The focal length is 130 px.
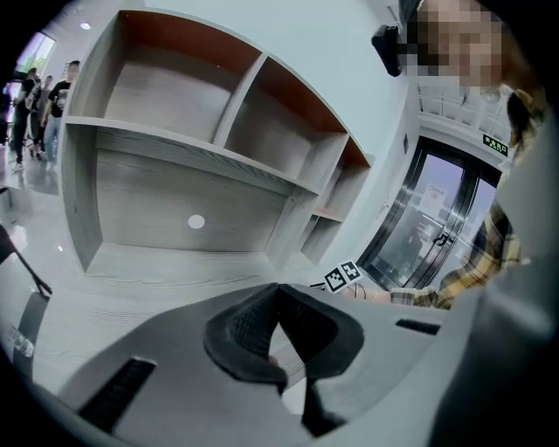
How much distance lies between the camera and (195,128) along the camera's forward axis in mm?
251

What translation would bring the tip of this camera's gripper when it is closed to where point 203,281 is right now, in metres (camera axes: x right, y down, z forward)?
(-0.218, 0.115, 0.210)

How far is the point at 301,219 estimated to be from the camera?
43.7 cm

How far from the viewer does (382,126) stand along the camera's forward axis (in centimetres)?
59.7

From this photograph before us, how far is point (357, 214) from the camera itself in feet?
3.081

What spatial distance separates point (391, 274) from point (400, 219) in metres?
0.870

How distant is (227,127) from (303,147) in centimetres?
31.5

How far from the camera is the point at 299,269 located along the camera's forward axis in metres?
0.567

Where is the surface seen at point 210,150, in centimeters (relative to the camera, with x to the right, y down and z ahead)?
(-11.7, -12.1, 19.4)

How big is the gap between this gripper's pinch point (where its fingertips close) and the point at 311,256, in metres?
0.610

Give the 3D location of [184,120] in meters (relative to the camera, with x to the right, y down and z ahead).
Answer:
(-0.226, -0.241, 0.227)

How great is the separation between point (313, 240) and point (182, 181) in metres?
0.623

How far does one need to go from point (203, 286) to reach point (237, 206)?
26.0 cm

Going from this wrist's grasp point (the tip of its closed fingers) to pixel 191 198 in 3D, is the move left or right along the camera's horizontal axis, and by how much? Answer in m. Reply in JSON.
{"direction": "left", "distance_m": 0.256}

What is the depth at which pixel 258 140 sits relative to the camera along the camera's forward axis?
0.344 metres

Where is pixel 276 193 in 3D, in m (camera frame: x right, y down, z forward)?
(-0.010, -0.101, 0.465)

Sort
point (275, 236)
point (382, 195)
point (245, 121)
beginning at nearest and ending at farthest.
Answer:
point (245, 121) < point (275, 236) < point (382, 195)

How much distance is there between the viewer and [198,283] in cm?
30.6

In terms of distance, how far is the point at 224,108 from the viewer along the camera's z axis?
0.851 ft

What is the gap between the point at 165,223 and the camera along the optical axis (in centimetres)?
31.6

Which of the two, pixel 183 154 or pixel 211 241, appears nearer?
pixel 183 154

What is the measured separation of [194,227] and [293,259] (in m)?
0.455

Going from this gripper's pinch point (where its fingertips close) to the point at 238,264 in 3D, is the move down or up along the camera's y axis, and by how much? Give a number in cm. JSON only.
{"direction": "down", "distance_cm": 9.9}

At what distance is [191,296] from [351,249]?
4.734ft

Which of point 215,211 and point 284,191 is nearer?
point 215,211

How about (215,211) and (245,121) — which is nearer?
(245,121)

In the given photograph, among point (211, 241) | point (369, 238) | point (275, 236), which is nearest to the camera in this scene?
point (211, 241)
